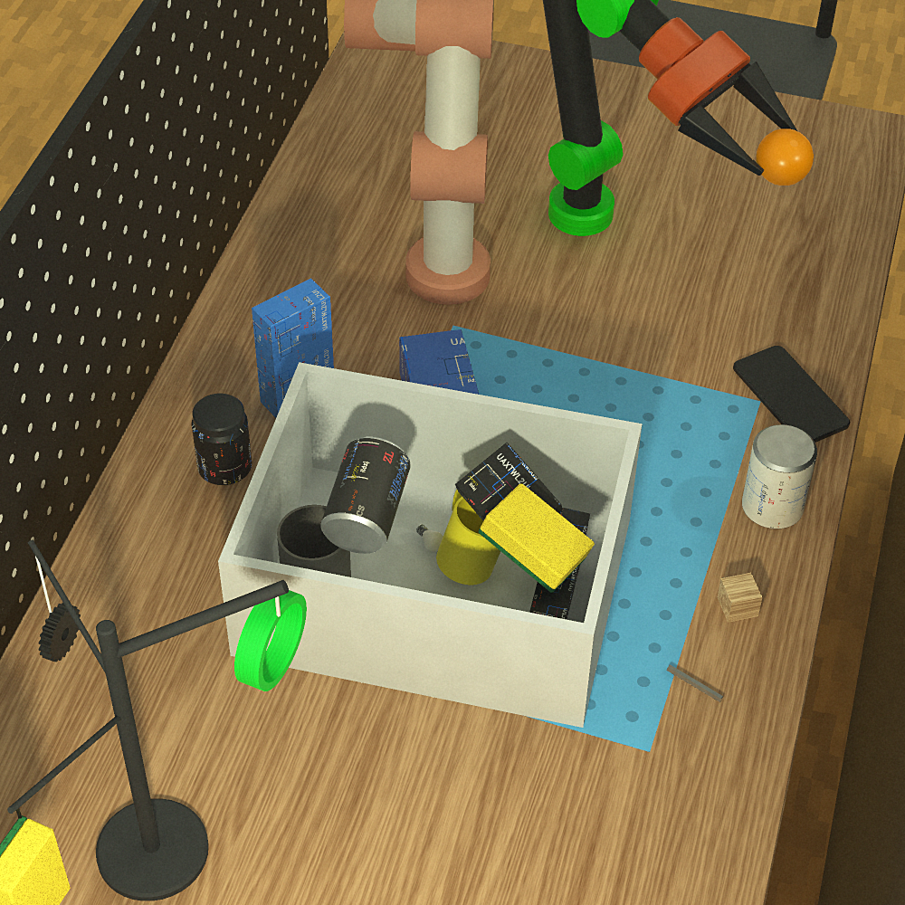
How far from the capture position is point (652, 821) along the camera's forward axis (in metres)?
1.97

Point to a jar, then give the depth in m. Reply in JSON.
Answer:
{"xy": [221, 439], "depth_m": 2.206}

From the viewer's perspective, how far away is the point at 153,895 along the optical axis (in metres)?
1.89

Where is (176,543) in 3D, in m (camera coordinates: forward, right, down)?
(2.210, -0.323, 0.107)

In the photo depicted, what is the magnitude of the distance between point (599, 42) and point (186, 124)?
1.16 m

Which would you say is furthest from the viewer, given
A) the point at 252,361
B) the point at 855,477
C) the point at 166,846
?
the point at 855,477

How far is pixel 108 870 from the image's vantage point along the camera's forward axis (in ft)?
6.27

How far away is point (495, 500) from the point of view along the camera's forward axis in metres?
2.09

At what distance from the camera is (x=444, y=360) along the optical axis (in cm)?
232.2

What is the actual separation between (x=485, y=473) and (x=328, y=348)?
0.32 m

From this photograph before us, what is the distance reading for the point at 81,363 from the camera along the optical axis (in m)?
2.27

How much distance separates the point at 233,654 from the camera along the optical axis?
2.10m

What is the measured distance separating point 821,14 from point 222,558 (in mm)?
1871

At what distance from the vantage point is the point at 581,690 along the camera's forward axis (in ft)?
6.55

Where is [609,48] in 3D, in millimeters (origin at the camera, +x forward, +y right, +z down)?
(3361, 280, -720)

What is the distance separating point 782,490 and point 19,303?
886 mm

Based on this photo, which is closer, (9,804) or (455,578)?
(9,804)

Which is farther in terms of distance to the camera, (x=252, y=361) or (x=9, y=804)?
(x=252, y=361)
